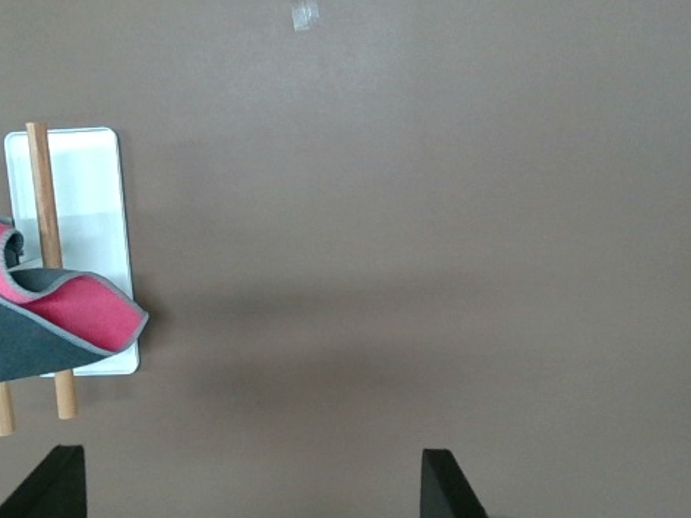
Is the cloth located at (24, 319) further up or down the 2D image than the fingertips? Up
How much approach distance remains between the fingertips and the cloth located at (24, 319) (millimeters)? 238
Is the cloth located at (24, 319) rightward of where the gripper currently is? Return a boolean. False
